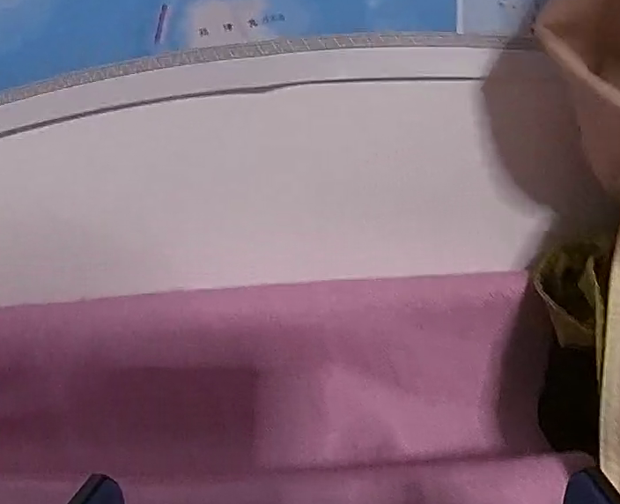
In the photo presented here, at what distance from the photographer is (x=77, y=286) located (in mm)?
272

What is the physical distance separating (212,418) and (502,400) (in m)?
0.151

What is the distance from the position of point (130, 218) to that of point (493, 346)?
0.628ft

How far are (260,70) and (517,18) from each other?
0.110 meters

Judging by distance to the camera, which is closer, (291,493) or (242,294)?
(291,493)

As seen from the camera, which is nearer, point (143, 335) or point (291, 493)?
point (291, 493)

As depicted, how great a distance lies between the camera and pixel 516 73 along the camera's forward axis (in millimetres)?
216

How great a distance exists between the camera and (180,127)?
23.0 centimetres

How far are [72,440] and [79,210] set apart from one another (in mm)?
127

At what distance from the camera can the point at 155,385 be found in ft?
0.893

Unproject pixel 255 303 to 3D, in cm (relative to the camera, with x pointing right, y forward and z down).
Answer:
(-2.7, 26.4, 2.5)

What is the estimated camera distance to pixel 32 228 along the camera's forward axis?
254 mm

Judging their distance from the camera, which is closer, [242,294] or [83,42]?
[83,42]

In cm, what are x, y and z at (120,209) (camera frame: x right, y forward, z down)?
(-9.1, 25.0, -2.2)

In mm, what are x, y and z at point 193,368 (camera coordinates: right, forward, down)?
(-61, 270, 59)

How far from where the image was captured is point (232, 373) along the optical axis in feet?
0.888

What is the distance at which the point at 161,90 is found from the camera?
221mm

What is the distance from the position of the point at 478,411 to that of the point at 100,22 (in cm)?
25.6

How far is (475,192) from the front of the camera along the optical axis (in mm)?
247

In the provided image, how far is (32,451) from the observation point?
0.263 m

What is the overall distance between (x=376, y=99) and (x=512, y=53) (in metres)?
0.063
